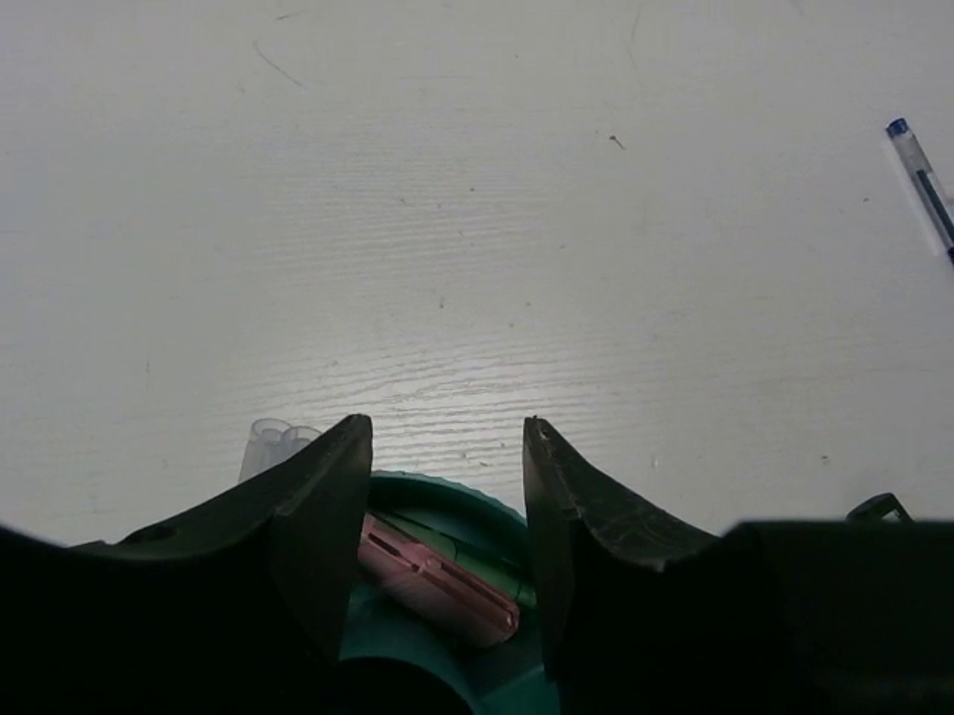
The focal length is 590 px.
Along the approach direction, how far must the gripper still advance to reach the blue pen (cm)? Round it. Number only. 23
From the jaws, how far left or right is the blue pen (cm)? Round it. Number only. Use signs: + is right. 27
